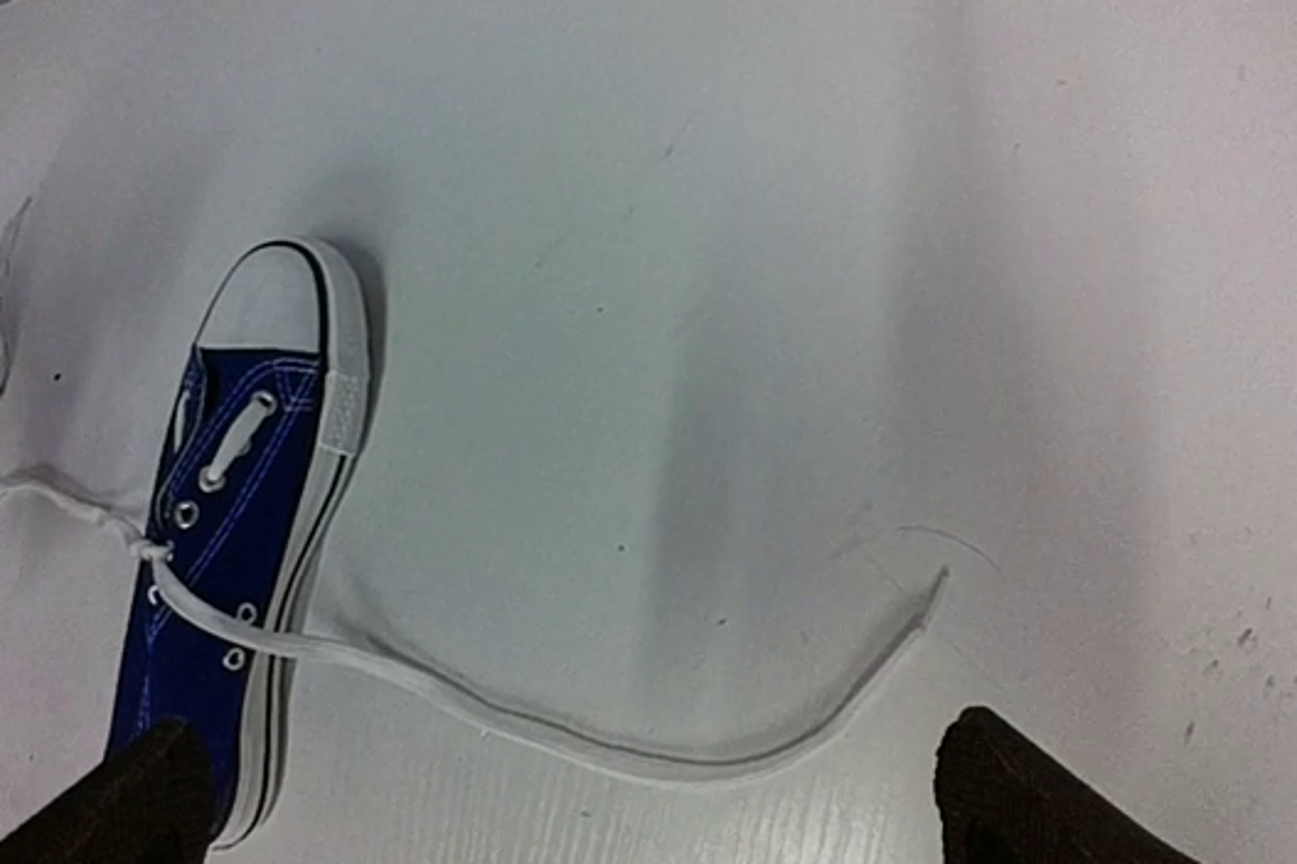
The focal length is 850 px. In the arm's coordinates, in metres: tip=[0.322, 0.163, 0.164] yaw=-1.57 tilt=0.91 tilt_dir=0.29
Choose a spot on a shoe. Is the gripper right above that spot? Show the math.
Shoe: pixel (267, 419)
Where the gripper would land: (773, 705)
Gap right in the picture ~ -0.166 m
Gap up in the picture ~ 0.099 m
Picture right, in the arm's axes = (cos(yaw), sin(yaw)) = (cos(-1.57), sin(-1.57)) = (0.001, -1.000)
Picture up, in the arm's axes = (-sin(yaw), cos(yaw)) = (1.000, 0.001)
Move = gap right * picture right + gap up * picture up = -0.166 * (0.001, -1.000) + 0.099 * (1.000, 0.001) = (0.099, 0.166) m
Goal = tip + move = (0.322, 0.163) + (0.099, 0.166) = (0.421, 0.329) m
Distance to move = sqrt(0.099**2 + 0.166**2) = 0.193 m
Lined up (within 0.02 m)? 0.193 >= 0.02, so no
